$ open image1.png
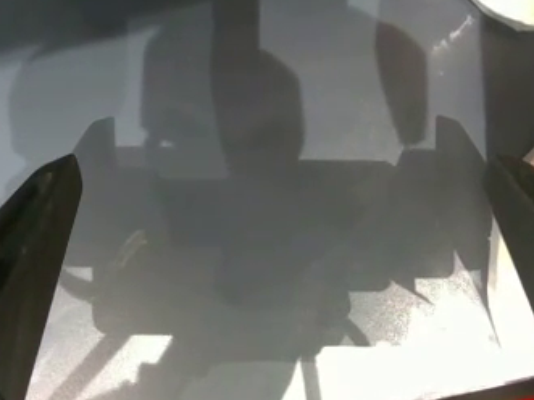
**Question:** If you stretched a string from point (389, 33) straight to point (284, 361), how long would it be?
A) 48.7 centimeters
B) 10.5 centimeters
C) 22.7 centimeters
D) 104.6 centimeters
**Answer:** B

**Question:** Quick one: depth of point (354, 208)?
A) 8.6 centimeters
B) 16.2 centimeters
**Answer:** B

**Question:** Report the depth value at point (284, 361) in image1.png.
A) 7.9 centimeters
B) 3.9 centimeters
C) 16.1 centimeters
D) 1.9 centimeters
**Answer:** C

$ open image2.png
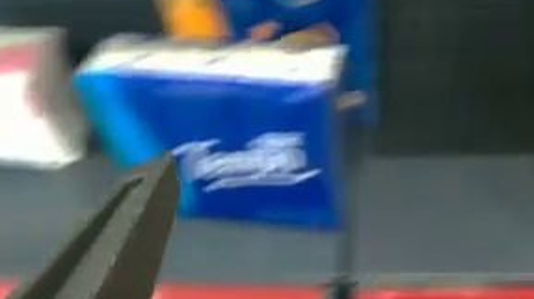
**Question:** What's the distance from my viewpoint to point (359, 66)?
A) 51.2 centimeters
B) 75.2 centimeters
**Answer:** A

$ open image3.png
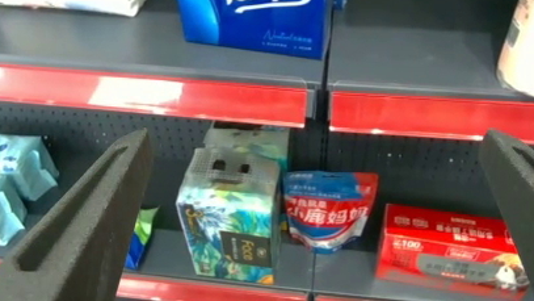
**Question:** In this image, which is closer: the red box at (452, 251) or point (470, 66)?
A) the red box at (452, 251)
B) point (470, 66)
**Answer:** B

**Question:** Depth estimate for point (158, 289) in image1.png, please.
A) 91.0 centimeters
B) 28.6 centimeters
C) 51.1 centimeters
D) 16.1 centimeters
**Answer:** D

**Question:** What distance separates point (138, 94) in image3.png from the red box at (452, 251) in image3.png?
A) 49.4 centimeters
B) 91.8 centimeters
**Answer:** A

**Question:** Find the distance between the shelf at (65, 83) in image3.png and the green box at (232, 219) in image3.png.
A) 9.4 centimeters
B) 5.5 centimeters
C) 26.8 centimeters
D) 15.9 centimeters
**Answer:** C

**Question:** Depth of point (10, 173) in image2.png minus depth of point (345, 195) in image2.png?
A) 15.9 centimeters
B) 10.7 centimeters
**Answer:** B

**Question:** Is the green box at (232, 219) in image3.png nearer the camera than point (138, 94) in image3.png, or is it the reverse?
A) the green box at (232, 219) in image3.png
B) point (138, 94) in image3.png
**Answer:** B

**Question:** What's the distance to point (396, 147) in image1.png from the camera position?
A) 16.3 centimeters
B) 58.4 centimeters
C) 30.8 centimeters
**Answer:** A

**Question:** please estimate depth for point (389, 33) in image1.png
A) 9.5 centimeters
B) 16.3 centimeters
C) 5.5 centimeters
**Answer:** B

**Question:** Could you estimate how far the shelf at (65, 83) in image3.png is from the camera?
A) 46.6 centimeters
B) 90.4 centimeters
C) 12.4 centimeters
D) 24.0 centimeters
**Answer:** A

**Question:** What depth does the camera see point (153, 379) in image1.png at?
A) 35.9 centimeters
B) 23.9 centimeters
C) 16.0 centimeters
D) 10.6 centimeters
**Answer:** C

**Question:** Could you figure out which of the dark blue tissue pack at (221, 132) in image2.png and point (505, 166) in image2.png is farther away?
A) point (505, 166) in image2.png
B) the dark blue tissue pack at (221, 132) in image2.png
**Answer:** A

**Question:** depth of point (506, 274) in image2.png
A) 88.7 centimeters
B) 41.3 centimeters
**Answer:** B

